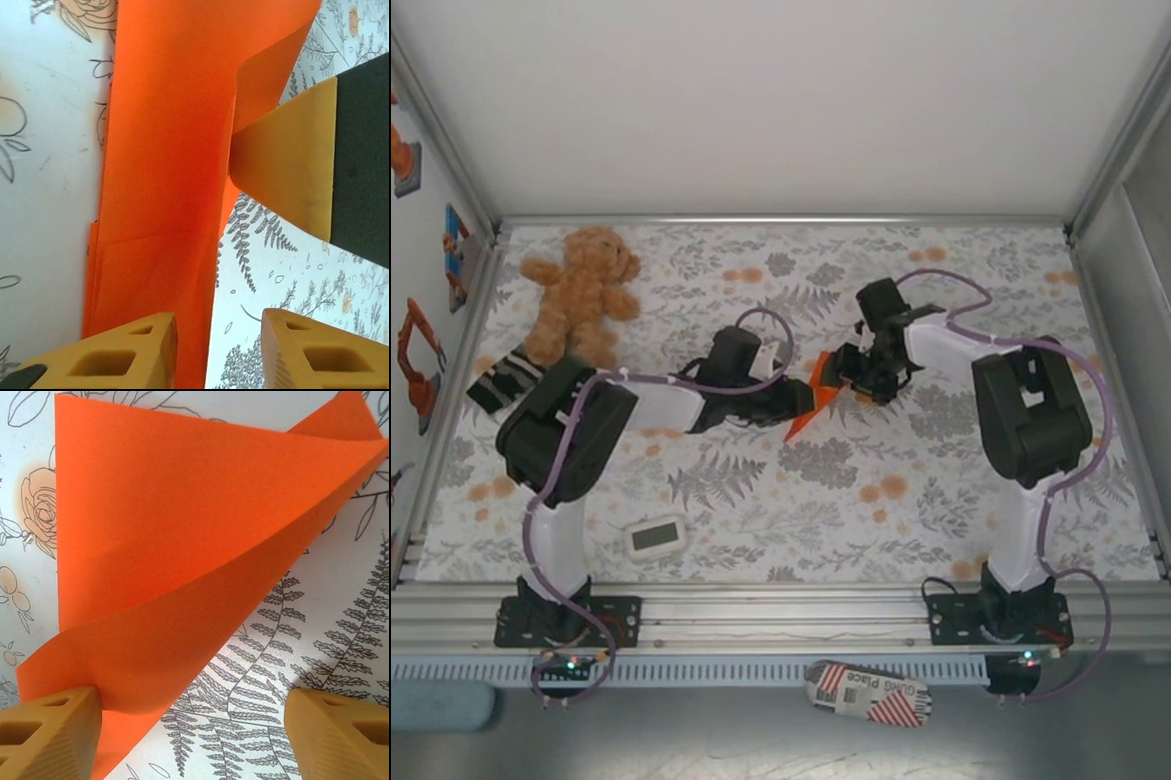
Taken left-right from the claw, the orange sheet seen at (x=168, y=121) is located 1.6 cm to the left.
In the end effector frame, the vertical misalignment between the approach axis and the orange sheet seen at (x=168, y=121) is 4.7 cm up.
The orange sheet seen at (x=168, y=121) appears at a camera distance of 10.9 cm.
